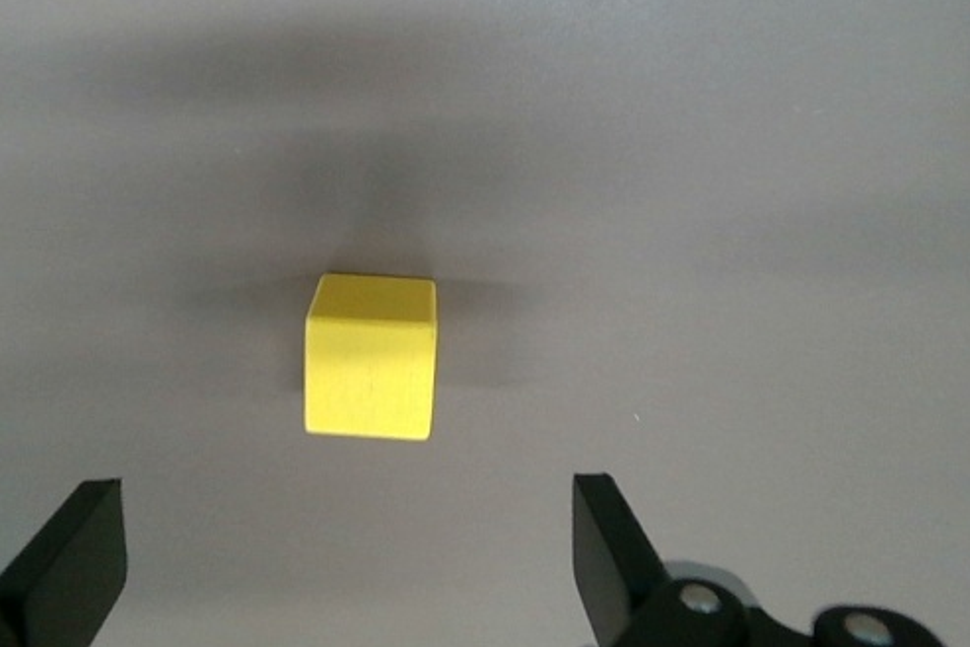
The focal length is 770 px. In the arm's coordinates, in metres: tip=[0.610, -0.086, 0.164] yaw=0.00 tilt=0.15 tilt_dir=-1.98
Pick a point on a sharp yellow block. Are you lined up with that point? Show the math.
Sharp yellow block: pixel (369, 322)
Where the gripper would land: (393, 251)
Error right in the image ≈ -0.006 m
Error up in the image ≈ -0.013 m
Image right, in the arm's axes = (cos(yaw), sin(yaw)) = (cos(0.00), sin(0.00)) = (1.000, 0.000)
Image up, in the arm's axes = (-sin(yaw), cos(yaw)) = (0.000, 1.000)
Move = error right × image right + error up × image up = -0.006 × (1.000, 0.000) + (-0.013) × (0.000, 1.000) = (-0.006, -0.013) m
Goal = tip + move = (0.610, -0.086) + (-0.006, -0.013) = (0.604, -0.099) m
Length of the move = √((-0.006)² + (-0.013)²) = 0.014 m
Lined up (within 0.02 m)? 0.014 < 0.02, so yes
